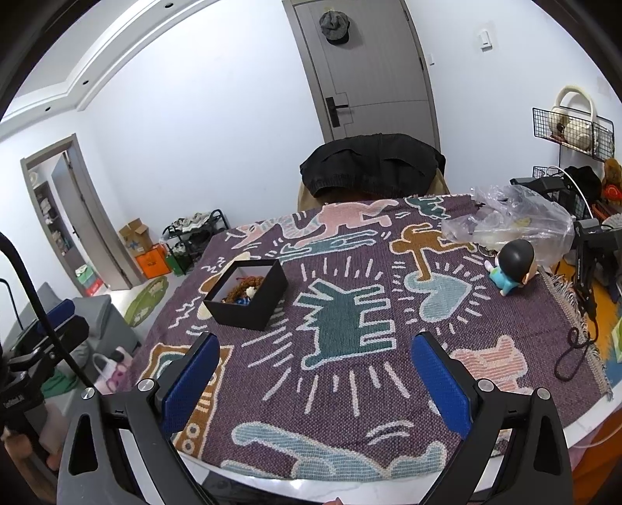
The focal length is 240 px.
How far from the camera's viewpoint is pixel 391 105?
140.0 cm

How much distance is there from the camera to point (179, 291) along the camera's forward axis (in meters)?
0.512

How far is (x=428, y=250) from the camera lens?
0.430 m

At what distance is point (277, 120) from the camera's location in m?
1.544

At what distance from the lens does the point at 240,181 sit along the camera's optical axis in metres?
1.855

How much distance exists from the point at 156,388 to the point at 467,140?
63.74 inches

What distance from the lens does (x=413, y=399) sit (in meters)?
0.225

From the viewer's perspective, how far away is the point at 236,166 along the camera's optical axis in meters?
1.773

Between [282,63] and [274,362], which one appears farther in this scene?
[282,63]

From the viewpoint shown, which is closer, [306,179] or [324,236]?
[324,236]

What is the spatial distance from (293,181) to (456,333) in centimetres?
179.0

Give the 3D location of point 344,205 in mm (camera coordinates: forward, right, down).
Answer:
(627, 78, -167)

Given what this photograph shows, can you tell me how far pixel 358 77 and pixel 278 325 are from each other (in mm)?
1756

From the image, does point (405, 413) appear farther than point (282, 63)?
No

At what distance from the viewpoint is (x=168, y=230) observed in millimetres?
1902

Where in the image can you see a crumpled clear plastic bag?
[517, 218]

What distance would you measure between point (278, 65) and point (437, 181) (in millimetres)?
1489

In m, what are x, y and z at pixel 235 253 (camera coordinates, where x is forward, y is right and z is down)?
(0.621, -0.213, -0.039)
